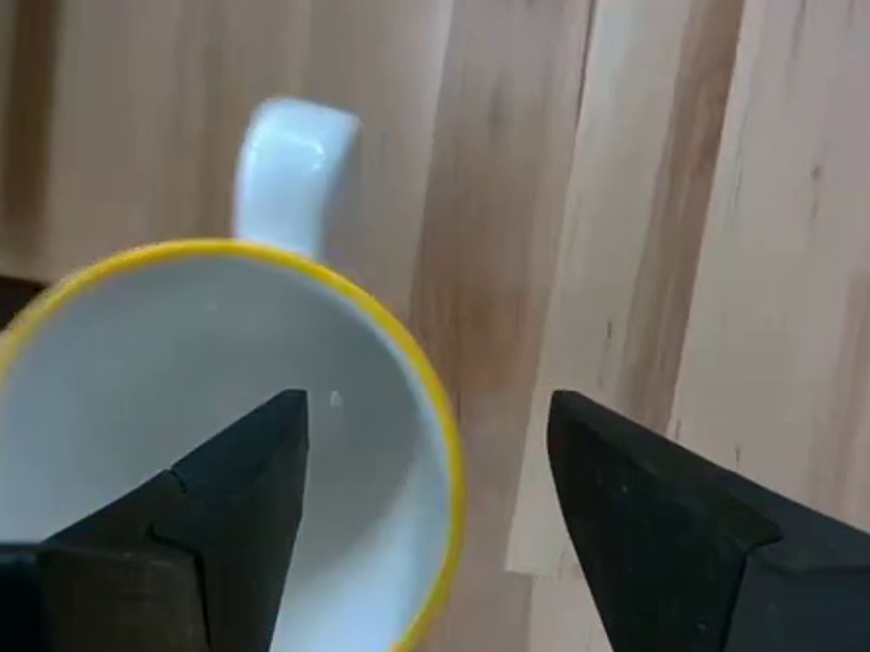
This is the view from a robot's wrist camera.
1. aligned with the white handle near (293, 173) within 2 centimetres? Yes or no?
No
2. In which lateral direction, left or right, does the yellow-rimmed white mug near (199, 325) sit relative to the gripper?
Left
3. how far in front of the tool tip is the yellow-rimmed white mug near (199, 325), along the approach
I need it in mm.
Roughly 6 millimetres
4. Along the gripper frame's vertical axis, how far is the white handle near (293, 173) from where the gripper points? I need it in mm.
Up: 40 millimetres
